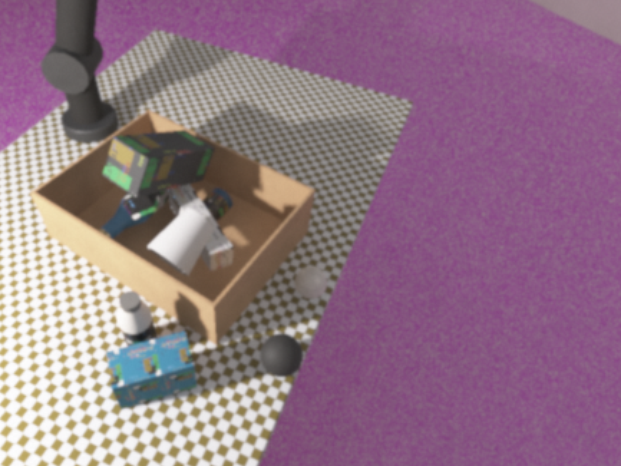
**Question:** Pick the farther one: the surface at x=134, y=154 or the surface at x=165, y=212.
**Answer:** The surface at x=165, y=212.

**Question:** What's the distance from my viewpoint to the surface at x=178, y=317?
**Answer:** About 809 millimetres.

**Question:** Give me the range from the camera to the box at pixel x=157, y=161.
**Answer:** About 760 millimetres.

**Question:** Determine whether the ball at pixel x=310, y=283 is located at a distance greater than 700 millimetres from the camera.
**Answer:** Yep.

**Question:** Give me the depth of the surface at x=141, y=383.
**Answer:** About 673 millimetres.

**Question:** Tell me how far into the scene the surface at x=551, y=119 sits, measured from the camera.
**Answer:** About 2511 millimetres.

